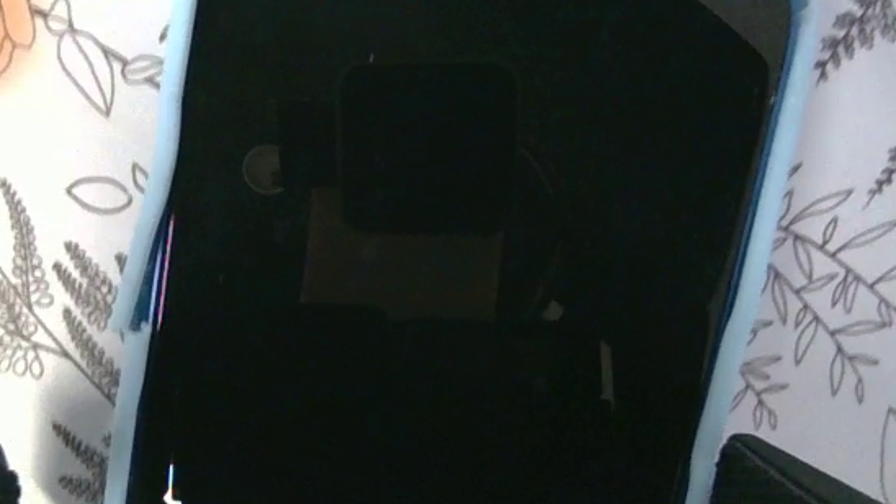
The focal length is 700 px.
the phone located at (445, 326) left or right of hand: right
